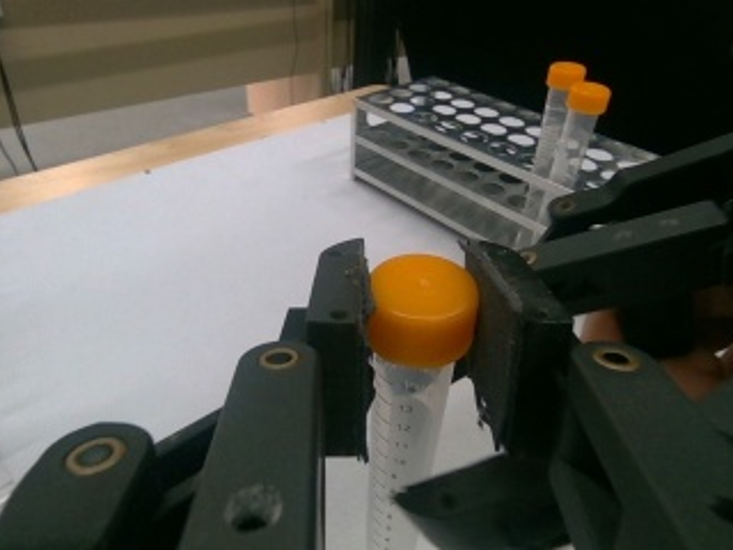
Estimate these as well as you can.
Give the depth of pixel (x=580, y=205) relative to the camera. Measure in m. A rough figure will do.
Roughly 0.13 metres.
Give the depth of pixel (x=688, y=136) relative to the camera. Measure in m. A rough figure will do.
Roughly 0.94 metres.
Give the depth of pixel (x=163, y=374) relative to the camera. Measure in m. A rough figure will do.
Roughly 0.26 metres.
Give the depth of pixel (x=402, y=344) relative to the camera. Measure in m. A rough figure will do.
Roughly 0.09 metres.
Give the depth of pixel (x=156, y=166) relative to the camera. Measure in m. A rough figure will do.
Roughly 0.48 metres.
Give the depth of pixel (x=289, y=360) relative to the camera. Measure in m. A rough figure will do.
Roughly 0.07 metres.
